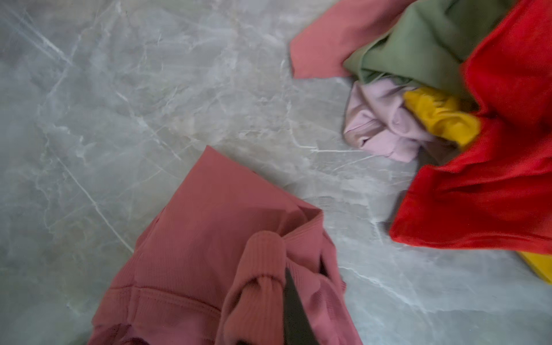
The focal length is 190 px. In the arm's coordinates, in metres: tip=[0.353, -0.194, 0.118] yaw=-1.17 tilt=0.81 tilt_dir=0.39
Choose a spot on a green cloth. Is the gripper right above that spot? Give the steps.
Green cloth: pixel (418, 44)
Going straight down, the gripper lands at: (273, 282)
Error right in the picture ≈ 0.144 m
Error up in the picture ≈ 0.186 m
Picture right, in the arm's axes = (cos(yaw), sin(yaw)) = (cos(-1.17), sin(-1.17)) = (0.390, -0.921)
Picture up, in the arm's axes = (-sin(yaw), cos(yaw)) = (0.921, 0.390)
Move = error right · picture right + error up · picture up = 0.144 · (0.390, -0.921) + 0.186 · (0.921, 0.390) = (0.227, -0.060) m
New position = tip + move = (0.353, -0.194) + (0.227, -0.060) = (0.580, -0.254) m
Length of the move = √(0.227² + (-0.060)²) = 0.235 m
Lined up (within 0.02 m)? 0.235 ≥ 0.02, so no
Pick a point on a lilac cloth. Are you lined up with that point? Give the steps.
Lilac cloth: pixel (379, 125)
Going straight down, the gripper lands at: (273, 282)
Error right in the picture ≈ 0.123 m
Error up in the picture ≈ 0.135 m
Picture right, in the arm's axes = (cos(yaw), sin(yaw)) = (cos(-1.17), sin(-1.17)) = (0.390, -0.921)
Picture up, in the arm's axes = (-sin(yaw), cos(yaw)) = (0.921, 0.390)
Move = error right · picture right + error up · picture up = 0.123 · (0.390, -0.921) + 0.135 · (0.921, 0.390) = (0.172, -0.061) m
New position = tip + move = (0.353, -0.194) + (0.172, -0.061) = (0.525, -0.255) m
Length of the move = √(0.172² + (-0.061)²) = 0.182 m
Lined up (within 0.02 m)? 0.182 ≥ 0.02, so no
